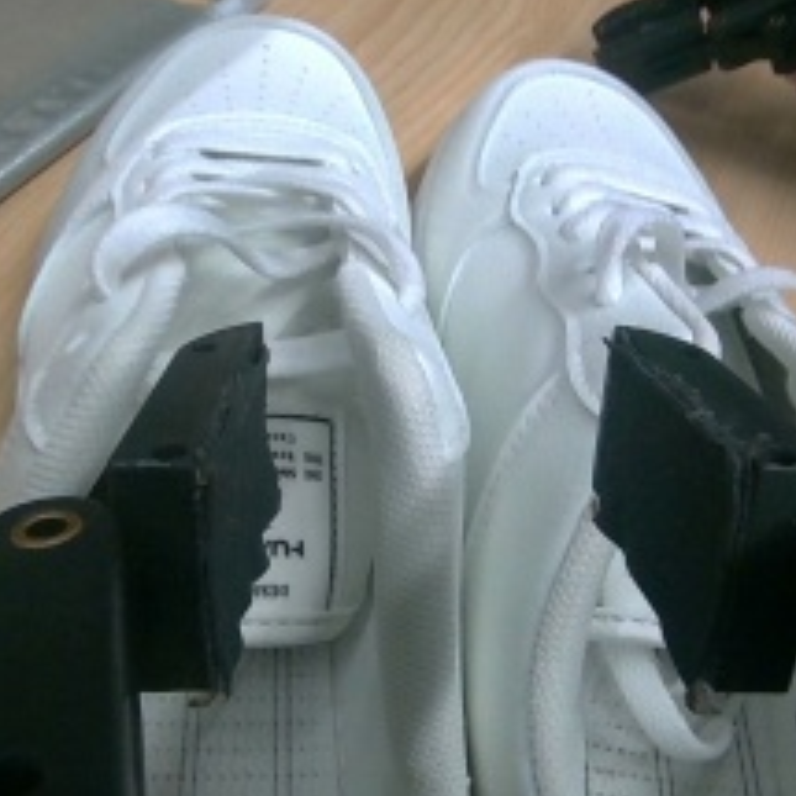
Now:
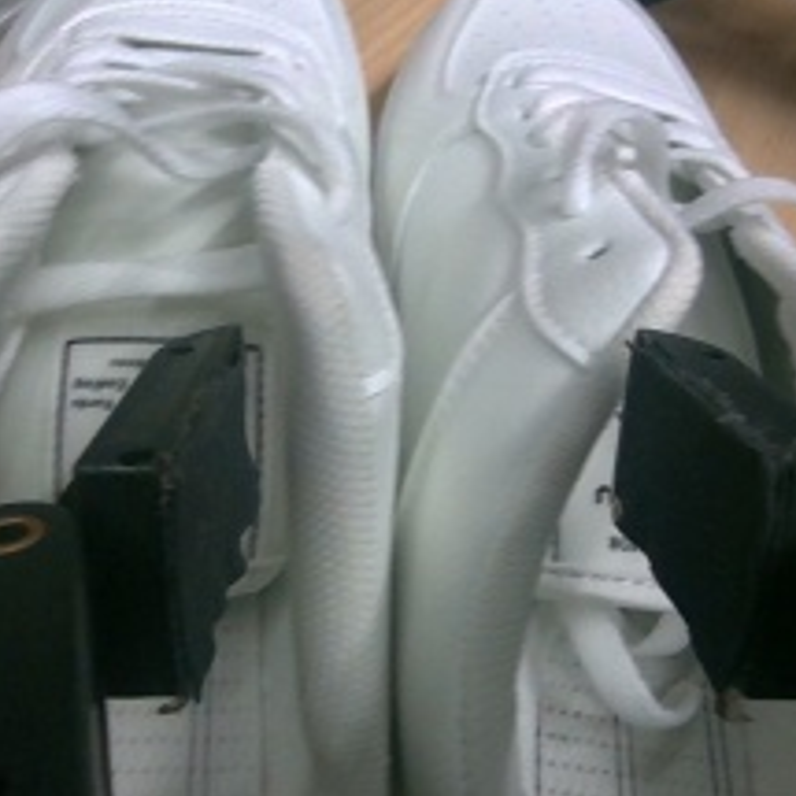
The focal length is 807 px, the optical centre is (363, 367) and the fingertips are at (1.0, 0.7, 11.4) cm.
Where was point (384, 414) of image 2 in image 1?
[457, 479]
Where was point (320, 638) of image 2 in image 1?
[401, 670]
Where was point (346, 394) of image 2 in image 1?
[430, 462]
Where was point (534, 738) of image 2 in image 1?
[584, 772]
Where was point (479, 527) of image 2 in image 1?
[532, 572]
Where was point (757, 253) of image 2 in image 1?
[766, 333]
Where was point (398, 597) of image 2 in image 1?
[467, 638]
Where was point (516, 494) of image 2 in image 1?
[570, 546]
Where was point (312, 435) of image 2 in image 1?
[402, 498]
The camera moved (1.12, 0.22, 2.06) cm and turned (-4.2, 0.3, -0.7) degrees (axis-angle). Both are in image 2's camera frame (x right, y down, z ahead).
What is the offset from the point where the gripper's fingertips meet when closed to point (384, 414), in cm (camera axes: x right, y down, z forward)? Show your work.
In image 1: (457, 479)
Lens distortion: small
With the camera's turn undone = (457, 479) rotated by (4.2, -0.3, 0.7) degrees = (451, 420)
Parallax in x = 451 - 384 = 67 px
Pixels from centre = 451 - 363 = 88 px
Depth = (focal length * move right - pixels from centre * move ahead) / parallax = (807 * 1.12 - 88 * 2.06) / 67 = (903.84 - 181.28) / 67 = 722.56 / 67 = 10.8 cm
Right of the camera = (x - centre x) * depth / focal length = (384 - 363) * 10.8 / 807 = 0.3 cm
Down from the camera = (y - centre y) * depth / focal length = (414 - 367) * 10.8 / 807 = 0.6 cm
Offset = (right, down, depth) - fingertips = (0.3, 0.6, 10.8) - (1.0, 0.7, 11.4) = (-0.7, -0.1, -0.6) cm
Would the fingertips close on that exact spot? yes
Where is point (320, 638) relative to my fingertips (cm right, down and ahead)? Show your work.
In image 1: (401, 670)
Lens distortion: small
With the camera's turn undone = (401, 670) rotated by (4.2, -0.3, 0.7) degrees = (393, 605)
Parallax in x = 393 - 320 = 73 px
Pixels from centre = 393 - 363 = 30 px
Depth = (focal length * move right - pixels from centre * move ahead) / parallax = (807 * 1.12 - 30 * 2.06) / 73 = (903.84 - 61.8) / 73 = 842.04 / 73 = 11.5 cm
Right of the camera = (x - centre x) * depth / focal length = (320 - 363) * 11.5 / 807 = -0.6 cm
Down from the camera = (y - centre y) * depth / focal length = (638 - 367) * 11.5 / 807 = 3.9 cm
Offset = (right, down, depth) - fingertips = (-0.6, 3.9, 11.5) - (1.0, 0.7, 11.4) = (-1.6, 3.2, 0.1) cm
Would the fingertips close on that exact spot? no
